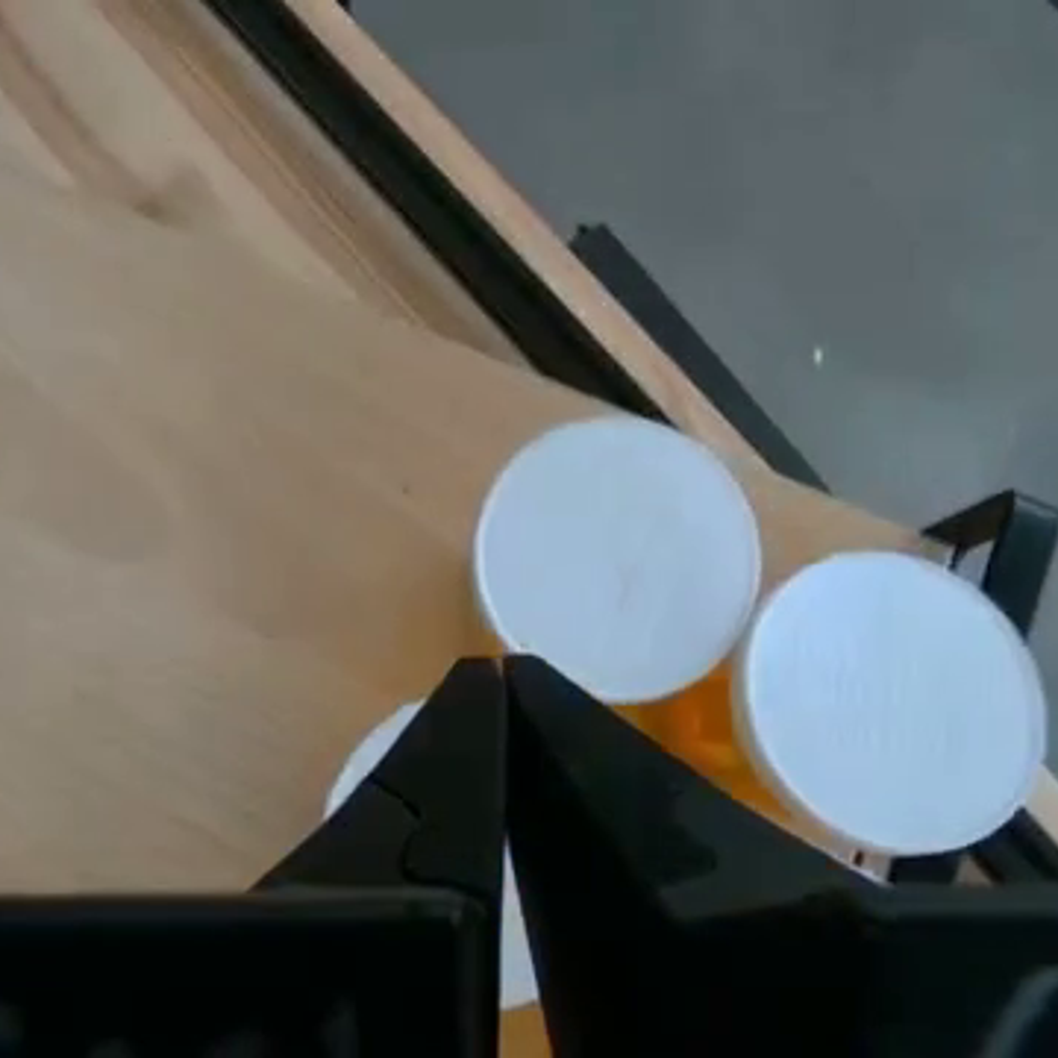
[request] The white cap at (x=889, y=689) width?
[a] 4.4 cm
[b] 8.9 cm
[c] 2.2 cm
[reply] a
